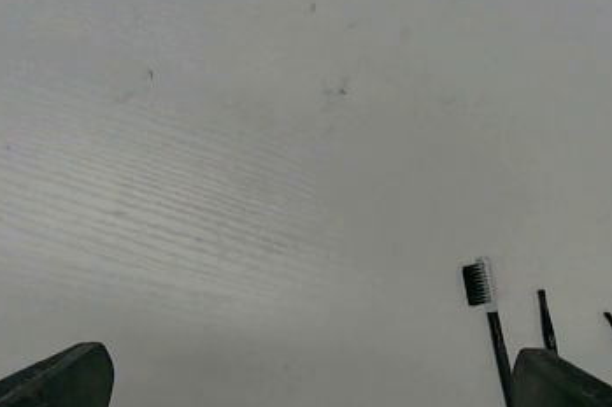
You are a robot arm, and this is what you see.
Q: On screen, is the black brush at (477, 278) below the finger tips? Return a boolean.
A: false
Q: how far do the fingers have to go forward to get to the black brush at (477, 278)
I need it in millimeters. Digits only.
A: 155
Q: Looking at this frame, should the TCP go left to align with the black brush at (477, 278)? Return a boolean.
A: false
